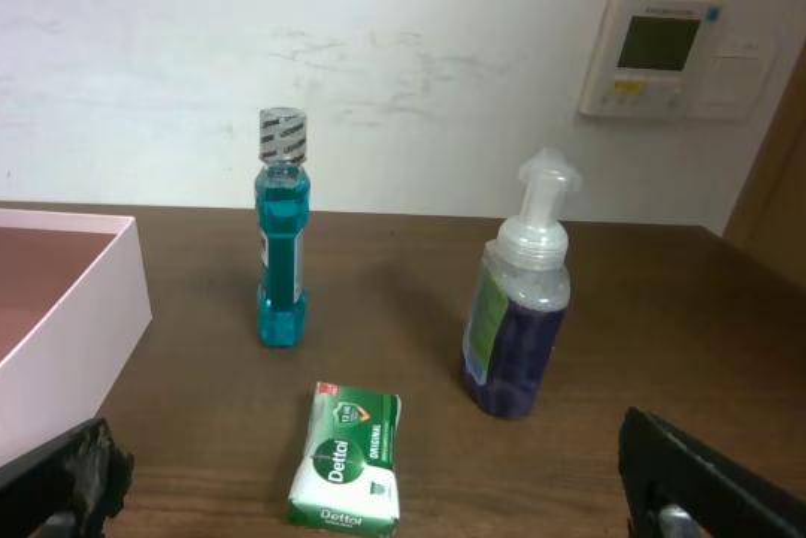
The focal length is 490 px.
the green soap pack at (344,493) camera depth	242 millimeters.
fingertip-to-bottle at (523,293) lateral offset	Right: 105 millimeters.
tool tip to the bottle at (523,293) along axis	190 millimeters.
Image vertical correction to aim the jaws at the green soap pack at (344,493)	Down.
